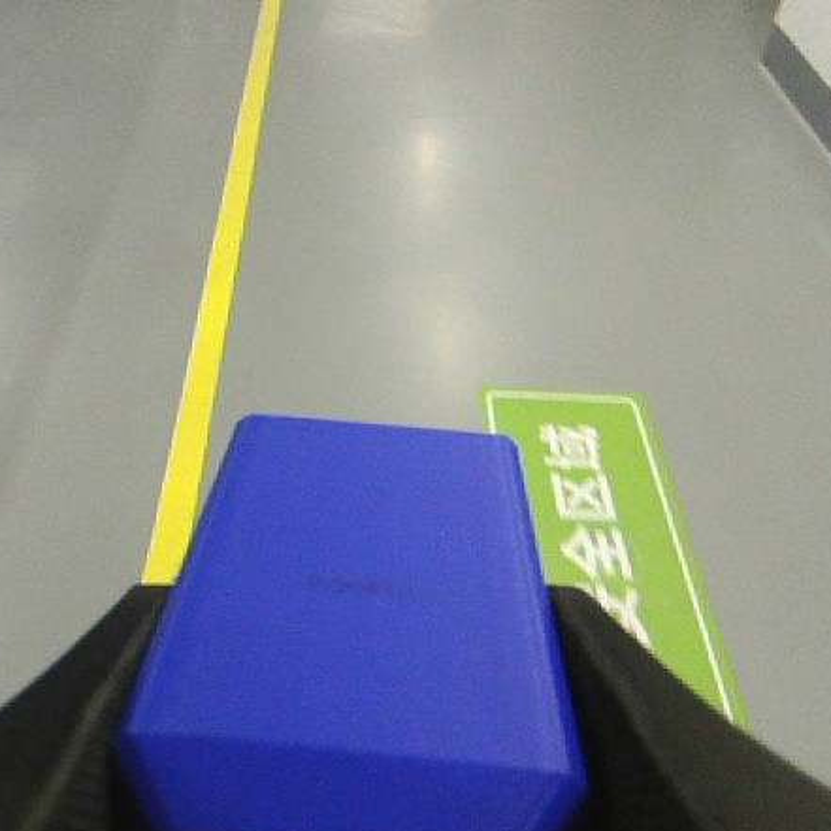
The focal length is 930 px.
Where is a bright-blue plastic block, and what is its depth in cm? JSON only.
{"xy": [347, 733], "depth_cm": 9.3}
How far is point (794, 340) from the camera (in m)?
1.851
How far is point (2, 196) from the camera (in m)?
2.029
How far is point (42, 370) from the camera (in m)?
1.634
